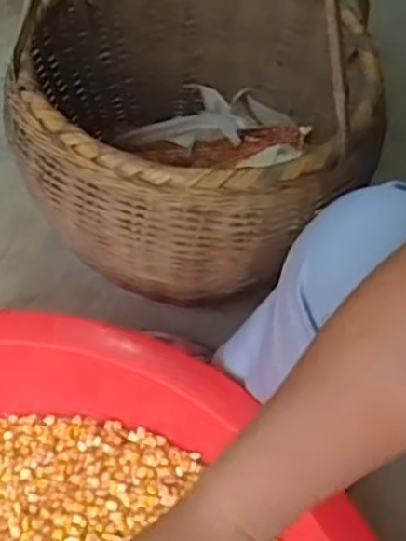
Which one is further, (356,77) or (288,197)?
(356,77)

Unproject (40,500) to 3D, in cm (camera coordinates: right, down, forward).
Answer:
(-16.2, 22.7, 69.4)

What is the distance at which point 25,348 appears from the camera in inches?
26.53

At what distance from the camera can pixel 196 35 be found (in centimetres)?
97.7

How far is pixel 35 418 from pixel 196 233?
26.8cm

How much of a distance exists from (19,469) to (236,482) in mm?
464

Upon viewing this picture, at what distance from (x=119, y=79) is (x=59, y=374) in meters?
0.484

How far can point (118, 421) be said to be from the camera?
72.4 cm

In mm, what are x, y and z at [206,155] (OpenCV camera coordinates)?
(3, -155, 950)

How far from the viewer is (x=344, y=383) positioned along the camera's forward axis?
0.323 metres

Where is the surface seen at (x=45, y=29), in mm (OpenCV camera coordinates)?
(-198, -302, 860)

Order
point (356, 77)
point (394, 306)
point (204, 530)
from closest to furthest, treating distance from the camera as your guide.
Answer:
point (204, 530)
point (394, 306)
point (356, 77)

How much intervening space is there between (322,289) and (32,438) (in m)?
0.421

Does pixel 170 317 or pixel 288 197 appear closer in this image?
pixel 288 197

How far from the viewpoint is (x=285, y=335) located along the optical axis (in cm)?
47.6

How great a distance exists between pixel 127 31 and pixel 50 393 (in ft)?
1.684

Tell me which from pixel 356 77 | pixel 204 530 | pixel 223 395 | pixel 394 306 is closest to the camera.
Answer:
pixel 204 530

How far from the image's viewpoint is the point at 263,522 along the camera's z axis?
1.009ft

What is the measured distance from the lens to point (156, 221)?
666 mm

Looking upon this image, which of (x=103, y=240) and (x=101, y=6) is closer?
(x=103, y=240)

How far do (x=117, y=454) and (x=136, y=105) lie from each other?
1.768 ft

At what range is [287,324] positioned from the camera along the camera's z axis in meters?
0.471

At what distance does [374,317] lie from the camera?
33.8 centimetres
